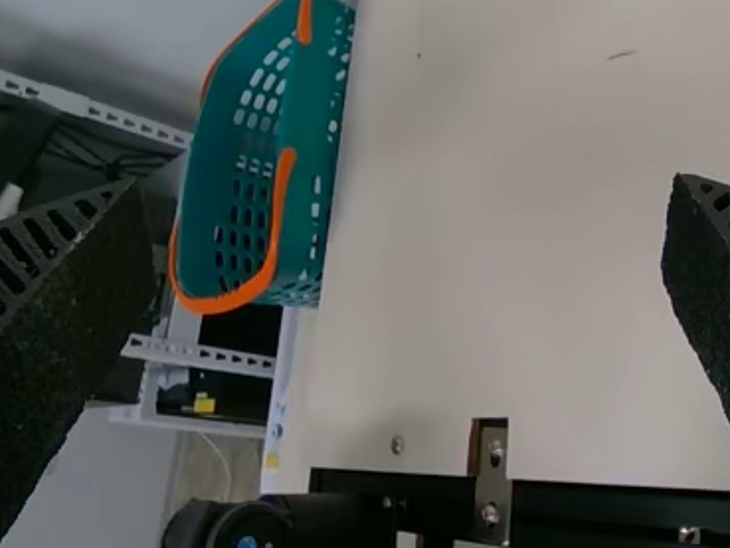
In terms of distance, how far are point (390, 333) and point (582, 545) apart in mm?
262

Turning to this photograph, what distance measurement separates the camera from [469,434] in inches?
22.24

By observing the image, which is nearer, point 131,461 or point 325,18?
point 325,18

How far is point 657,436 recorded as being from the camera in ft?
1.423

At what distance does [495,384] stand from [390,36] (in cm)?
40.0

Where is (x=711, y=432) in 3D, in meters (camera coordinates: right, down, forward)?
(0.186, 0.086, 0.407)

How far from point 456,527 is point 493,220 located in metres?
0.224

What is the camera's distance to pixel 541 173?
557 millimetres

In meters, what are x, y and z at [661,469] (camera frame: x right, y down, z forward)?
(0.166, 0.110, 0.428)

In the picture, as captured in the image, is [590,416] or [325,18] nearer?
[590,416]

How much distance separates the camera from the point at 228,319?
153.9cm

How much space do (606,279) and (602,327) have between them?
3.0cm

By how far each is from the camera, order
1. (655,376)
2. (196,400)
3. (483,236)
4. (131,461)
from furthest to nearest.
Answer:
(131,461), (196,400), (483,236), (655,376)

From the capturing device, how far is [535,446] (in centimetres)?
51.0

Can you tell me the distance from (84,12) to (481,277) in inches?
37.06

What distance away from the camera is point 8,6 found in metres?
1.259

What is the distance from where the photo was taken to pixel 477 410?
0.563 meters

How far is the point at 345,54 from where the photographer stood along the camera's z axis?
859 mm

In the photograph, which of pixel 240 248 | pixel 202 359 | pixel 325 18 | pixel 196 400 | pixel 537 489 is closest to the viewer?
pixel 537 489

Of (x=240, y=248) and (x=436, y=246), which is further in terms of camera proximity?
(x=240, y=248)

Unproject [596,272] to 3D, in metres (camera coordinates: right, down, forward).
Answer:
(0.151, -0.001, 0.496)

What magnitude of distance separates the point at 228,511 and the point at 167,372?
1234 millimetres

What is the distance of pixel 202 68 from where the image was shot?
1.383 metres
